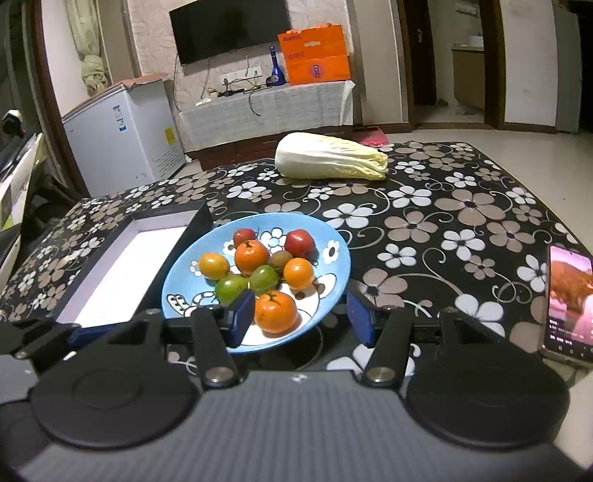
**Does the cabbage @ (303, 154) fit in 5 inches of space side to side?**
Yes.

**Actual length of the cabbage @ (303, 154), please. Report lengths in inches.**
7.8 inches.

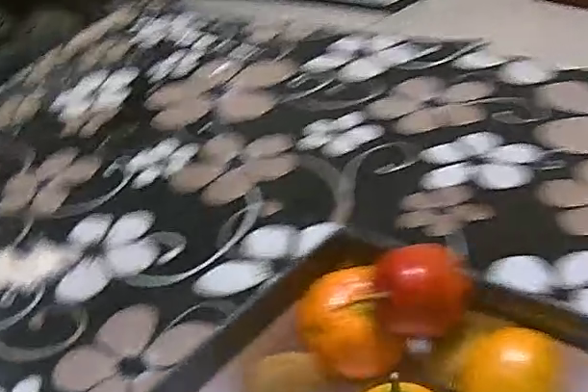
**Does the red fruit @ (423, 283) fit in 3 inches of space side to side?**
Yes.

